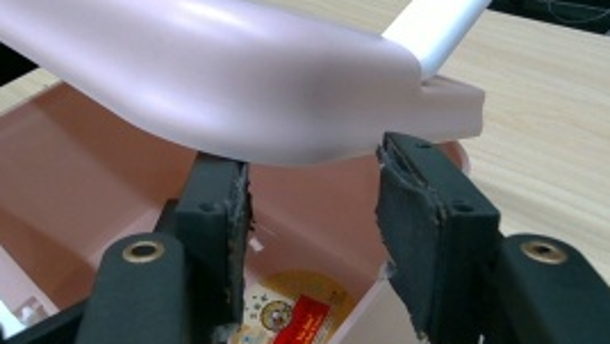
[request] Between pixel <524, 258> and pixel <342, 62>, what's closest to the camera? Tell me briefly.
[reply] Going with pixel <524, 258>.
[request] Between pixel <271, 78> and pixel <492, 124>, what's closest to the camera? Tell me briefly.
[reply] Going with pixel <271, 78>.
[request] Between pixel <344, 142> and pixel <529, 151>, what's closest to the camera? Tell me briefly.
[reply] Going with pixel <344, 142>.
[request] please estimate depth for pixel <212, 12>
Use inches. No need to be exact. Tell me briefly.
[reply] 3 inches from the camera.
